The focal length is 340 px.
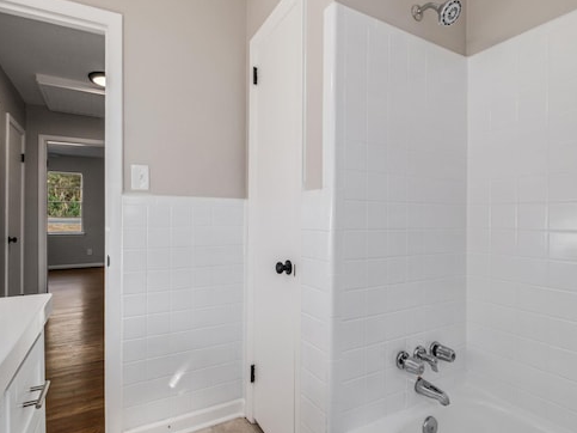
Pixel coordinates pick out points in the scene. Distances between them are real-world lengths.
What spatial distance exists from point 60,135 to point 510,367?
5.22 meters

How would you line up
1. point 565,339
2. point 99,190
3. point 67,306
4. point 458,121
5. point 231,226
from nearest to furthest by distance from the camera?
point 565,339, point 458,121, point 231,226, point 67,306, point 99,190

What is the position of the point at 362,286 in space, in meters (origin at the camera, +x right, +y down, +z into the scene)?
(0.29, 0.28, 1.36)

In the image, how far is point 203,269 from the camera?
193 centimetres

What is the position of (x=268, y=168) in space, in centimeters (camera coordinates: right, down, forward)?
(-11, -26, 181)

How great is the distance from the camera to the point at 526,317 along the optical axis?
149 centimetres

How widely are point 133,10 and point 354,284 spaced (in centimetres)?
175

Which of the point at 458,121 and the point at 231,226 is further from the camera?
the point at 231,226

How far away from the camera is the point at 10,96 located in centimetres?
352

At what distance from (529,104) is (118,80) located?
75.6 inches

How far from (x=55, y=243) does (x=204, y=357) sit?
22.8ft

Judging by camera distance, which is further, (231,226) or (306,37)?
(231,226)

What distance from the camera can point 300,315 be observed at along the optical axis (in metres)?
1.48

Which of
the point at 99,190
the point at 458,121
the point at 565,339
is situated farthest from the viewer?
the point at 99,190

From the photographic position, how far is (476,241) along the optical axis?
1685 mm

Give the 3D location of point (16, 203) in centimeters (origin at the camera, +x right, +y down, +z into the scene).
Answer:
(-296, -14, 376)

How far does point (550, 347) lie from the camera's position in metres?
1.40

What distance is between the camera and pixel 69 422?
1.97 meters

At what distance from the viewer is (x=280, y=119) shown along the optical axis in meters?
1.69

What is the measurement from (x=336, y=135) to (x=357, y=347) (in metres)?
0.82

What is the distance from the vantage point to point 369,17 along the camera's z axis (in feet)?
4.46

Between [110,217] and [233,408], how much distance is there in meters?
1.28

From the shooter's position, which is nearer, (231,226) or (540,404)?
(540,404)
